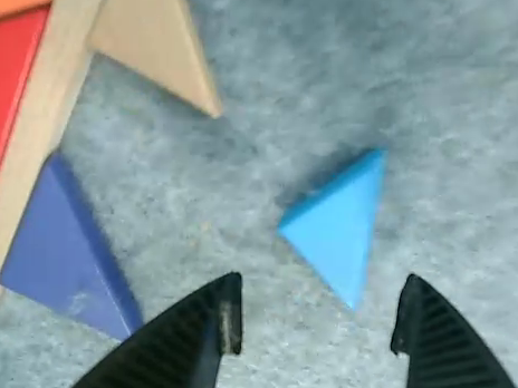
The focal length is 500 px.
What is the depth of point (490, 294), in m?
0.15
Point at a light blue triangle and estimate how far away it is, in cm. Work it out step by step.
Location: (338, 228)
Edges: (283, 214), (372, 230)
Size in the image = √((372 - 283)² + (230 - 214)²) = 90 px
Physical size ≈ 2.4 cm
Depth = focal length × physical size / size in the image = 500 × 2.4 / 90 = 13.3 cm
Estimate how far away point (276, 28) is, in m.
0.12
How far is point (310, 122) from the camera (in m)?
0.13
